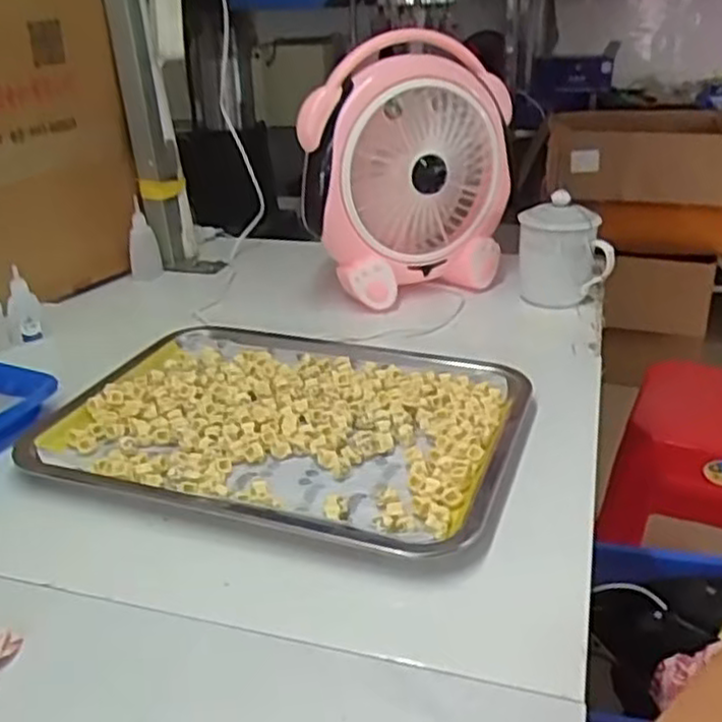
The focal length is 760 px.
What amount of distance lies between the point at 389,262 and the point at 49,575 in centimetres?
49.0

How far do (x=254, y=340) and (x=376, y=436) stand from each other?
0.684 ft

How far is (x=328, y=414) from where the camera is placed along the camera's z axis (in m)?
0.607

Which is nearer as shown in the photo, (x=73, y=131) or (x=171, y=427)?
(x=171, y=427)

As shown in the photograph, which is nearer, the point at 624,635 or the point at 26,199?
the point at 624,635

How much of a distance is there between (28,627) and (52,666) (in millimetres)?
32

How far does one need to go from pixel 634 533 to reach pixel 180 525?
32.65 inches

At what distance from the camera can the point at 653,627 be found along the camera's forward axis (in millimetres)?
780

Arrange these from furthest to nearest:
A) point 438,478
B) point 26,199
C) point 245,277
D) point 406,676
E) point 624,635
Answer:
1. point 245,277
2. point 26,199
3. point 624,635
4. point 438,478
5. point 406,676

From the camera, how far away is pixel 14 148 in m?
0.828

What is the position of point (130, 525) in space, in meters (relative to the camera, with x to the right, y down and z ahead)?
(-0.154, 0.110, 0.511)

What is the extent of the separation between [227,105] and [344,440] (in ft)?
2.466

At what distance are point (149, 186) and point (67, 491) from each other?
53.9cm

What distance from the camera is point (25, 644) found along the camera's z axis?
422 millimetres

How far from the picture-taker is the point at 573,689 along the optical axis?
38.1 cm

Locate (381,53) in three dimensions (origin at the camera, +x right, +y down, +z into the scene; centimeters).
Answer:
(2.2, -32.3, 80.1)

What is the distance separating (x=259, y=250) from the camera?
1065mm

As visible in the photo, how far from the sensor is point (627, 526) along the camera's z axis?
1.128 m

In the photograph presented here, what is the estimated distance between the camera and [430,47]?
83.1 cm

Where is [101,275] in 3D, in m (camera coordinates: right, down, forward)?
(-0.325, -0.107, 0.954)

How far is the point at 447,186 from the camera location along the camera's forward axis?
871mm

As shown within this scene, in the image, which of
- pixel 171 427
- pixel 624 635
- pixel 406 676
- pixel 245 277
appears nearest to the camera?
pixel 406 676

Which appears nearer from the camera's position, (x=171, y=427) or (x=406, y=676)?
(x=406, y=676)
